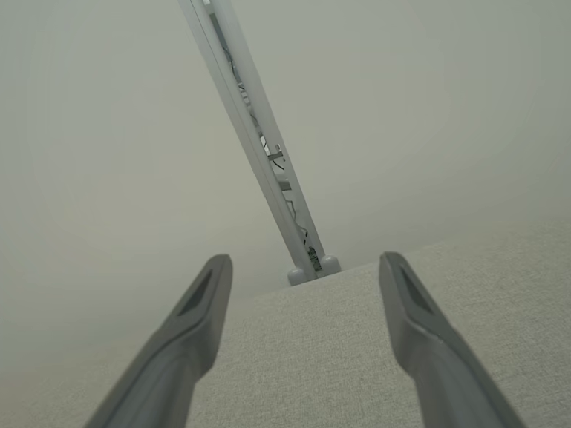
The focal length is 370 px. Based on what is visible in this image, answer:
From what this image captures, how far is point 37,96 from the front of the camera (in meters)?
0.663

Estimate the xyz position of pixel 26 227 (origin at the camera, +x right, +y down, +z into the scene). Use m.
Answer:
(-0.528, 0.028, 0.763)

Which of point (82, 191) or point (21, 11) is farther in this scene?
point (82, 191)

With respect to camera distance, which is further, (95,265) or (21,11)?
(95,265)

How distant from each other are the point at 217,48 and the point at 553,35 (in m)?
0.577

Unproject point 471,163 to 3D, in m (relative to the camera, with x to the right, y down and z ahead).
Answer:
(0.358, -0.096, 0.690)

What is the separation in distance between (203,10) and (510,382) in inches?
25.63

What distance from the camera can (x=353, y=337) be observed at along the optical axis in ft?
1.200

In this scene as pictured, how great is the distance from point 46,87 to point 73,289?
1.401 ft

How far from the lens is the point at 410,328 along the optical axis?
0.265 feet

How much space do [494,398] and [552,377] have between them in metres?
0.265

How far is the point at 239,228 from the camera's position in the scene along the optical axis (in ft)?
2.501

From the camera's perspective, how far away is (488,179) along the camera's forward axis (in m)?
0.701

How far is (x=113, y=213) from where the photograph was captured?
751 millimetres

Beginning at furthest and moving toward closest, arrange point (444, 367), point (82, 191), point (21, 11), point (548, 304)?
1. point (82, 191)
2. point (21, 11)
3. point (548, 304)
4. point (444, 367)

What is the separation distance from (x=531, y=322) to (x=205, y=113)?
0.580 metres

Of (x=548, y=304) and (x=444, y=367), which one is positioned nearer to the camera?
(x=444, y=367)

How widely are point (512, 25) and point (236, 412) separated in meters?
0.702

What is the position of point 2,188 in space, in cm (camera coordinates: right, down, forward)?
(-55.5, -4.9, 73.1)

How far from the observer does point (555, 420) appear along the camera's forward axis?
23.0 centimetres

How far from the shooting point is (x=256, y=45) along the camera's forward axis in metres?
0.629

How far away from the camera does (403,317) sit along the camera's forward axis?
3.27 inches

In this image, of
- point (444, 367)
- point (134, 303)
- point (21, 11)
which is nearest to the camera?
point (444, 367)
